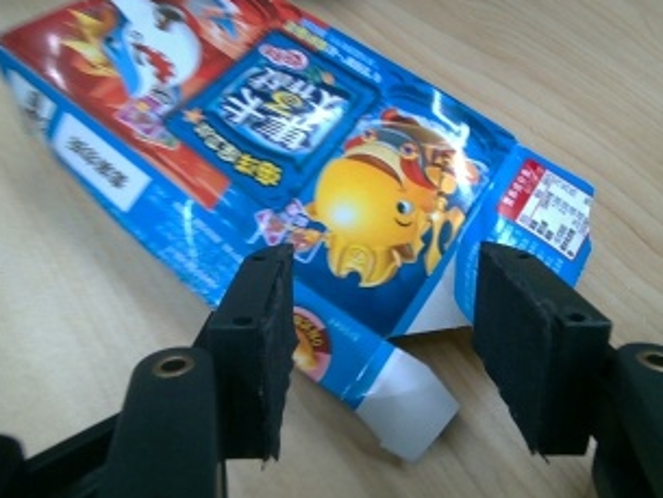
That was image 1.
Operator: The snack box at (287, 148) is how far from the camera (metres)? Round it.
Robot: 0.16
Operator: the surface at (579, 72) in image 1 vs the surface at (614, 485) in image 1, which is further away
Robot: surface at (579, 72) in image 1
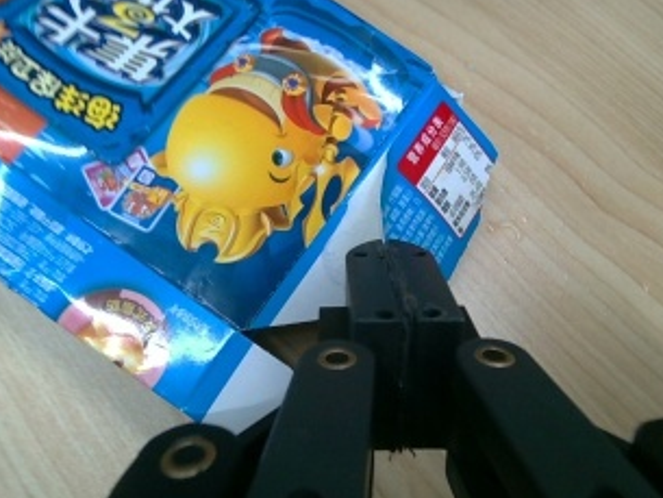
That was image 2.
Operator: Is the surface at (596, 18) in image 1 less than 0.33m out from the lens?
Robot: yes
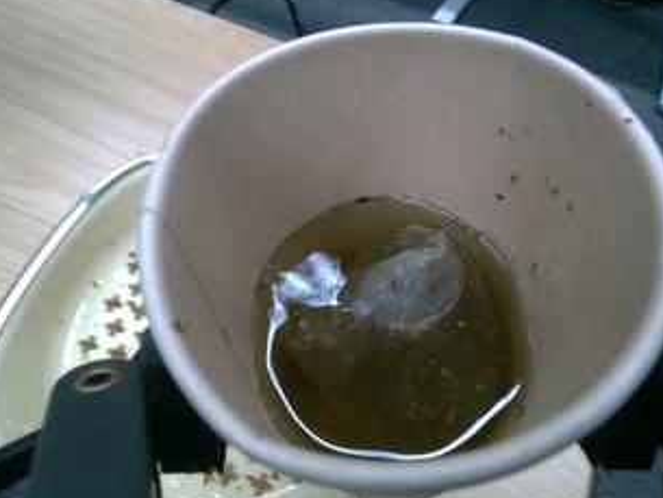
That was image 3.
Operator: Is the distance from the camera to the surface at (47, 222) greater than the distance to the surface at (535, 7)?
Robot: no
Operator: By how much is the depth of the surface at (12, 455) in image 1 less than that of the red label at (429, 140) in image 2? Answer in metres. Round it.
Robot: 0.07
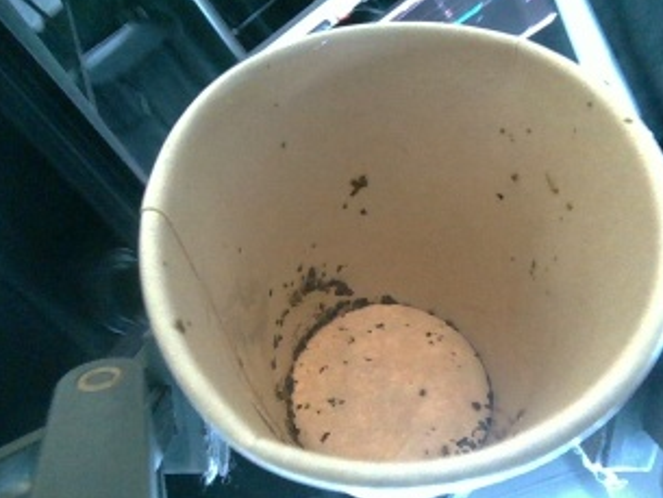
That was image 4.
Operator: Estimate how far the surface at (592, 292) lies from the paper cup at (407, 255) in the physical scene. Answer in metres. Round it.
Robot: 0.07
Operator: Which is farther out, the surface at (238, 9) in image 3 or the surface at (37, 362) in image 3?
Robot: surface at (238, 9) in image 3
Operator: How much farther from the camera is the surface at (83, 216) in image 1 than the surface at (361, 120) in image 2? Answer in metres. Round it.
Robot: 0.05
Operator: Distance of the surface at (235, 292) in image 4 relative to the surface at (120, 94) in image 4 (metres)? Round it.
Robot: 1.61
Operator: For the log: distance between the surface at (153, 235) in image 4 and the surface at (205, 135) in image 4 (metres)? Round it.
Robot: 0.02
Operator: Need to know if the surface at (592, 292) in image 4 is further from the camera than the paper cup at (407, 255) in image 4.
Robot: no
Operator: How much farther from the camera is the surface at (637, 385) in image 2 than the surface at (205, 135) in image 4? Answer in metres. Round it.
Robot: 0.05
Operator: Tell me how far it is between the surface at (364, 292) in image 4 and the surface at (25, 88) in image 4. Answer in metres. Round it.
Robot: 1.20
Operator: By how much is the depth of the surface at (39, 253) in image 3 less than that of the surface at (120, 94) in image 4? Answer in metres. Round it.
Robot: 1.31
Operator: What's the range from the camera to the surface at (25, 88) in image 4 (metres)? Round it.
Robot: 1.06
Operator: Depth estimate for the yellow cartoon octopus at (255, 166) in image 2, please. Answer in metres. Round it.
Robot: 0.12
